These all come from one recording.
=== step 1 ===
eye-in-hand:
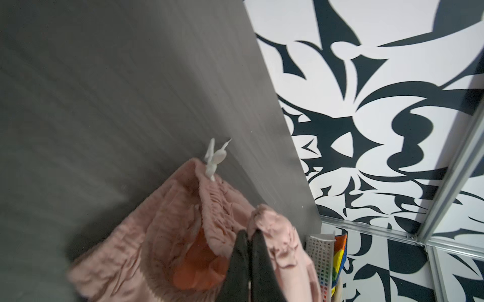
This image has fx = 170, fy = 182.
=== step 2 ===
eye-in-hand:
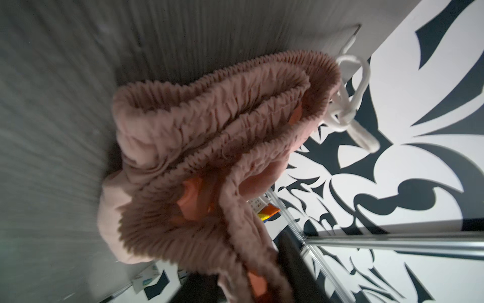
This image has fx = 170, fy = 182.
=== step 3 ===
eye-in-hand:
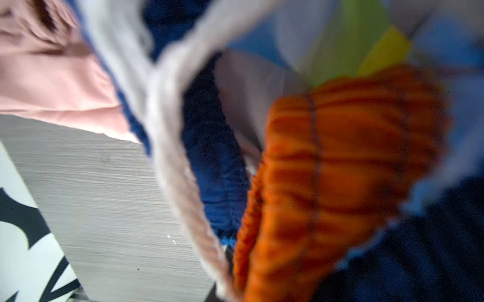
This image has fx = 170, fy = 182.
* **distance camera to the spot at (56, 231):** 28 cm
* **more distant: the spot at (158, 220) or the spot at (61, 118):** The spot at (158, 220)
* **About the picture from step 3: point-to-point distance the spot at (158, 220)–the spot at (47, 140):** 17 cm
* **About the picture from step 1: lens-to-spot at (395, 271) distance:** 75 cm
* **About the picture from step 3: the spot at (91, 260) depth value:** 29 cm
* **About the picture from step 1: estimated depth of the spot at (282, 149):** 50 cm
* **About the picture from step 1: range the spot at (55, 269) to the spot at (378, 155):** 69 cm
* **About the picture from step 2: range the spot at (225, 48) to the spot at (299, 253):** 9 cm
